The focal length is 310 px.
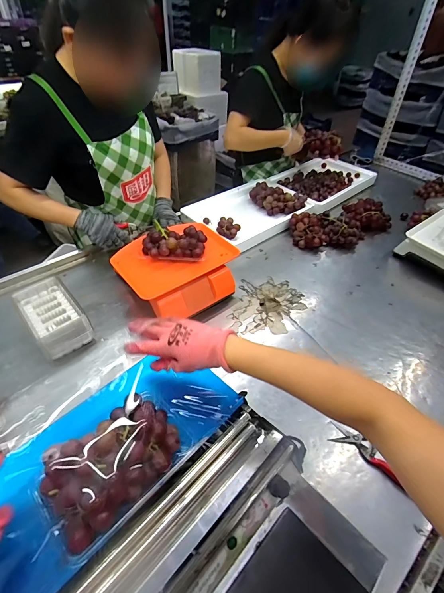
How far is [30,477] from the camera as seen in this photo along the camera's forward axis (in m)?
0.358

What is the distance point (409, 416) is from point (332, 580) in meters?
0.250

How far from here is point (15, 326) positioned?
77.5 centimetres

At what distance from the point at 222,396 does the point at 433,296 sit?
0.812 metres

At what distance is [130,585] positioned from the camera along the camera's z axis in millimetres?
353

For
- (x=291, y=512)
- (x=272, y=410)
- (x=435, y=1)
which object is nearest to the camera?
(x=291, y=512)

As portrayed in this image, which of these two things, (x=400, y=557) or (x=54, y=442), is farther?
(x=400, y=557)

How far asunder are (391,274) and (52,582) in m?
1.079

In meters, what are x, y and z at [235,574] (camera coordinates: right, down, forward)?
(0.017, 0.342, 0.379)

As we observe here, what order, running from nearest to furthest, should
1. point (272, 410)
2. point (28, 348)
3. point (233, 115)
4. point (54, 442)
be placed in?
point (54, 442) → point (272, 410) → point (28, 348) → point (233, 115)

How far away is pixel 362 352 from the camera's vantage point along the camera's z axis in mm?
775

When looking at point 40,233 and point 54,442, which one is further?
point 40,233

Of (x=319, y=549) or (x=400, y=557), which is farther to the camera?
(x=400, y=557)

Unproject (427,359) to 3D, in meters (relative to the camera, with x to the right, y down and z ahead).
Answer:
(0.508, 0.156, 0.761)

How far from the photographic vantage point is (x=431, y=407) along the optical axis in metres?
0.668

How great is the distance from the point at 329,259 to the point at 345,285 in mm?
134

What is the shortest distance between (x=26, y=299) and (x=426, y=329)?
1.041 metres

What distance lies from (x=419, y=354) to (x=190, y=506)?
65.1 cm

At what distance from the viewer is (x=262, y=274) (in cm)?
97.6

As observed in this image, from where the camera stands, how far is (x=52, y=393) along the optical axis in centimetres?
40.6

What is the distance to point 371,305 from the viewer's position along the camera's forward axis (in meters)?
0.881

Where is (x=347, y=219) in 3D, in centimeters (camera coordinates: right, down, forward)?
(46.1, -28.4, 113.1)

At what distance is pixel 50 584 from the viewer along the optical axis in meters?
0.316
